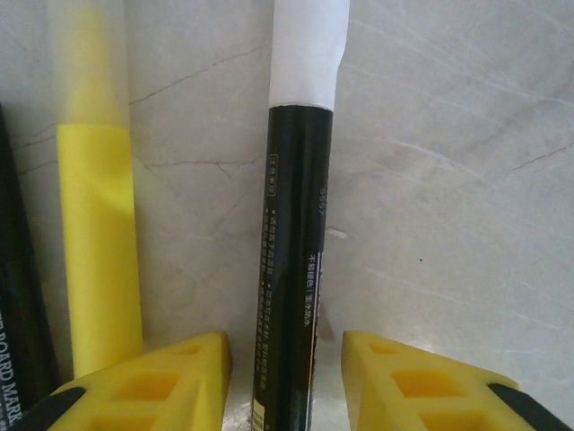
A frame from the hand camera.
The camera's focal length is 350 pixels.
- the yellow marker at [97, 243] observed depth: 7.5 cm.
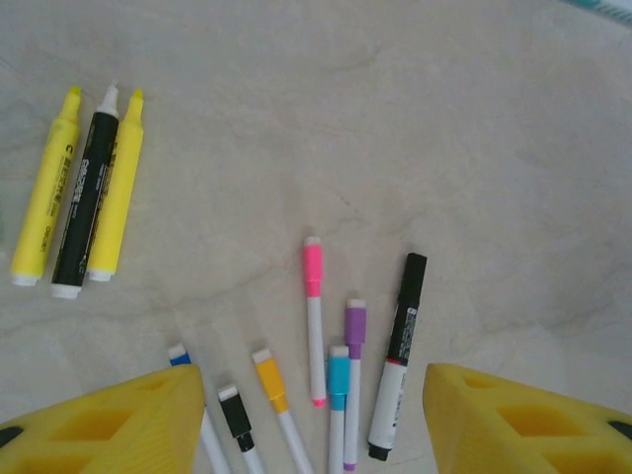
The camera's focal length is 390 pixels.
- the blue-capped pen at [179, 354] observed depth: 23.5 cm.
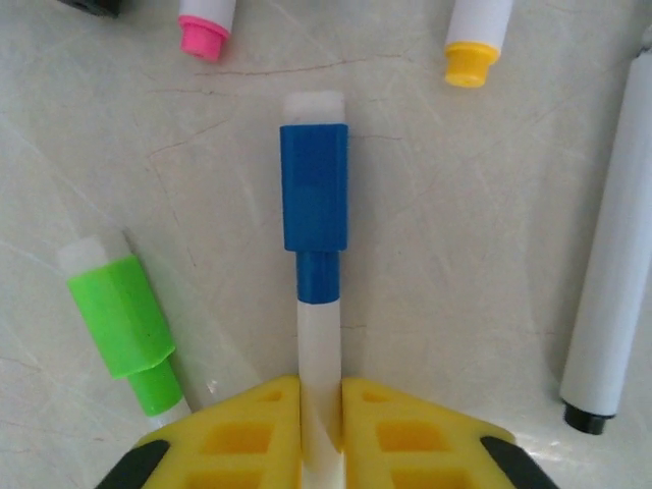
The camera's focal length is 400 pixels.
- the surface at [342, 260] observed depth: 8.7 cm.
